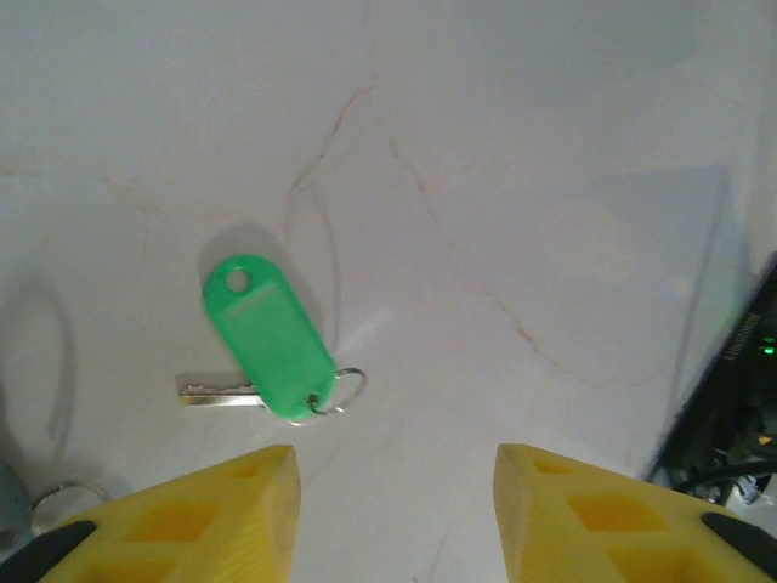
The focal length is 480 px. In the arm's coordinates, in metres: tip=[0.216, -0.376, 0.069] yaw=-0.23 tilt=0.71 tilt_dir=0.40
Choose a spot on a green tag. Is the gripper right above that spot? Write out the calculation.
Green tag: at (270, 339)
Going straight down, the gripper lands at: (297, 409)
Error right in the picture ≈ -0.007 m
Error up in the picture ≈ 0.021 m
Picture right, in the arm's axes = (cos(yaw), sin(yaw)) = (cos(-0.23), sin(-0.23)) = (0.974, -0.228)
Picture up, in the arm's axes = (-sin(yaw), cos(yaw)) = (0.228, 0.974)
Move = error right · picture right + error up · picture up = -0.007 · (0.974, -0.228) + 0.021 · (0.228, 0.974) = (-0.002, 0.022) m
Goal = tip + move = (0.216, -0.376) + (-0.002, 0.022) = (0.214, -0.354) m
Length of the move = √((-0.002)² + 0.022²) = 0.022 m
Lined up (within 0.02 m)? 0.022 ≥ 0.02, so no
